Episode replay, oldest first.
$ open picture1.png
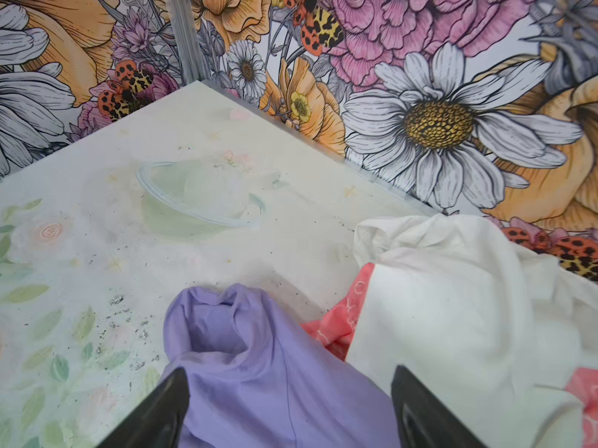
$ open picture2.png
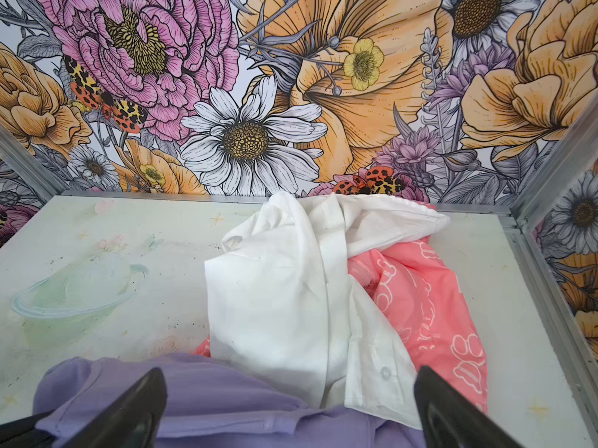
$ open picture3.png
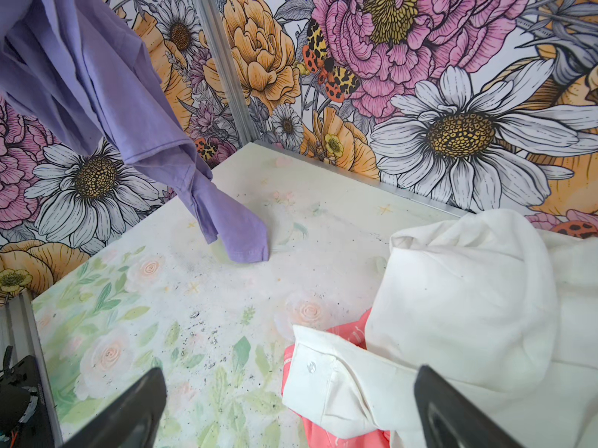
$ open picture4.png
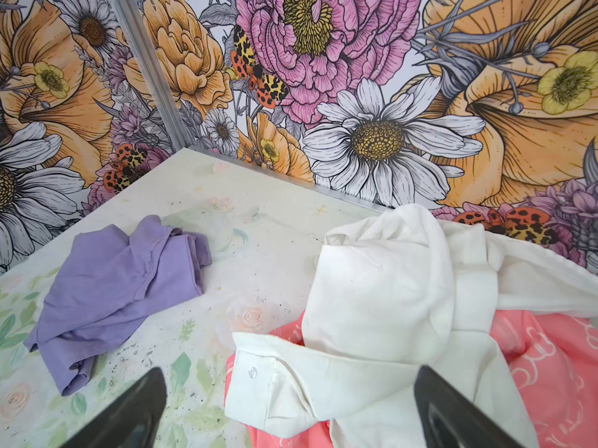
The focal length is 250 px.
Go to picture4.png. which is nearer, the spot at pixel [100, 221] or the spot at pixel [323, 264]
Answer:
The spot at pixel [323, 264] is the nearer one.
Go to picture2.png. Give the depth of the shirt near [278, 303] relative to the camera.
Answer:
Looks like 27.0 cm.
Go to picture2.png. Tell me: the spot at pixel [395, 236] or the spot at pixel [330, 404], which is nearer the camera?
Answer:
The spot at pixel [330, 404] is nearer the lens.
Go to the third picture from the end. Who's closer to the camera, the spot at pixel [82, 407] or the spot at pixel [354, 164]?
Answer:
The spot at pixel [82, 407] is closer to the camera.
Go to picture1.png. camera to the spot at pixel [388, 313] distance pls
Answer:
Its depth is about 23.5 cm.
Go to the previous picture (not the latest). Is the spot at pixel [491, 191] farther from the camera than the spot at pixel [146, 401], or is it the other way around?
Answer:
The spot at pixel [491, 191] is further away.
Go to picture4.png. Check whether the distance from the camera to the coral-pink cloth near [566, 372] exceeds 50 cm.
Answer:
Nope
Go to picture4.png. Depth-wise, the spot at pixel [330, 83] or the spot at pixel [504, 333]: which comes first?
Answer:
I'd say the spot at pixel [504, 333].
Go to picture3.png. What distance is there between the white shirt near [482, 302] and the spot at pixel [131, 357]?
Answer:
52.4 cm
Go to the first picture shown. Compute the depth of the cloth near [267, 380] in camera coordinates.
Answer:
I'd say 25.0 cm.
